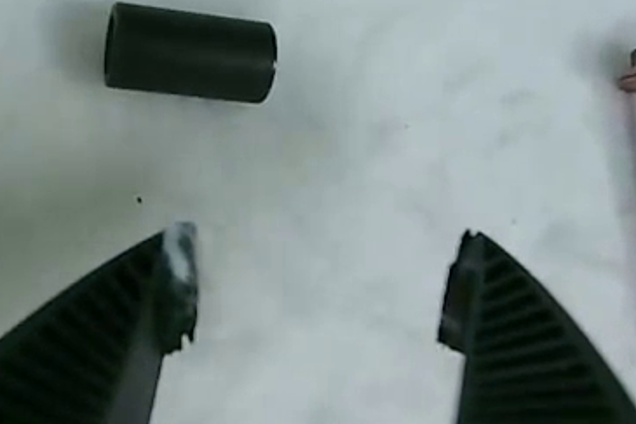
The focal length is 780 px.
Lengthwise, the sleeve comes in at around 3.7 cm.
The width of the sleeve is 1.8 cm.
